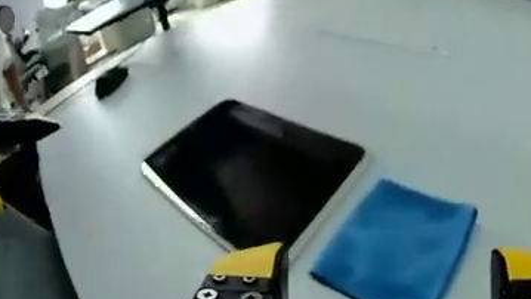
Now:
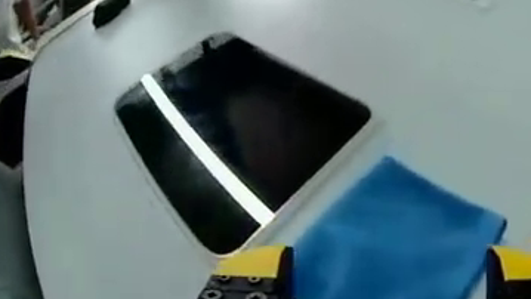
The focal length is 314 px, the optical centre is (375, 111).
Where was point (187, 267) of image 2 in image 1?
hidden
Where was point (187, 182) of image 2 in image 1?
[226, 218]
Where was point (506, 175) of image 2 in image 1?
[475, 179]
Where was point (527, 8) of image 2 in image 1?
[480, 47]
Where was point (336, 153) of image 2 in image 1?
[343, 181]
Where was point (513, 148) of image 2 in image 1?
[478, 160]
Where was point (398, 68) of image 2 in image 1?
[379, 114]
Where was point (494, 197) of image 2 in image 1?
[468, 196]
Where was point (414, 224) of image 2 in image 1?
[411, 220]
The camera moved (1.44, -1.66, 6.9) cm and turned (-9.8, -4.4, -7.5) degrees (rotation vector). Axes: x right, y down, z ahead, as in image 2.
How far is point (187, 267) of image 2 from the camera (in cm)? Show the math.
Same point in image 1: hidden, so can't triangulate
Depth ≈ 14.6 cm
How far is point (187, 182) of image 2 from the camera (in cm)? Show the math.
Same point in image 1: (226, 218)
Lens distortion: too large to triangulate
Depth ≈ 18.4 cm
